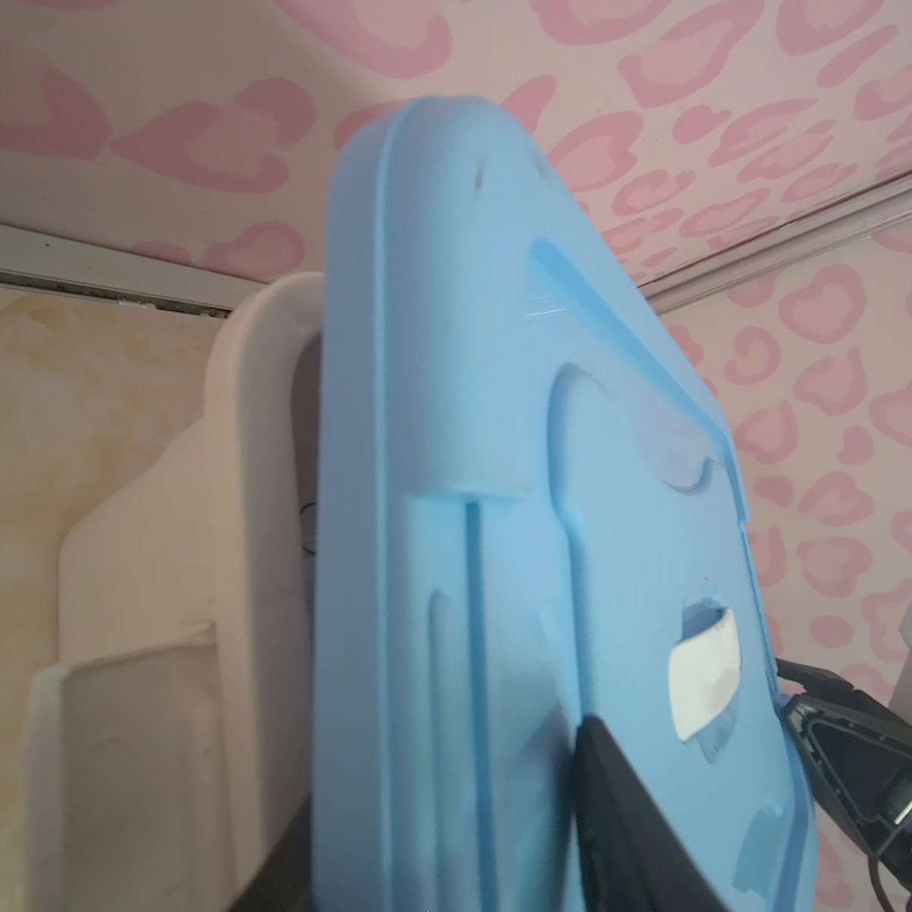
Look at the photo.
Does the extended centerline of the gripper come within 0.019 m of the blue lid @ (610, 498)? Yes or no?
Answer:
No
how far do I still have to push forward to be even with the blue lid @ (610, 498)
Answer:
About 5.2 cm
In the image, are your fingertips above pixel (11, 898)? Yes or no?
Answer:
Yes
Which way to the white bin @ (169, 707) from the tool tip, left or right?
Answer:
Left
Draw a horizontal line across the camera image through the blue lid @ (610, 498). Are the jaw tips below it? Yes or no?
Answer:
Yes
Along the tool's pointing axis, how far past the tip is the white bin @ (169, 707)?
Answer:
About 0.7 cm
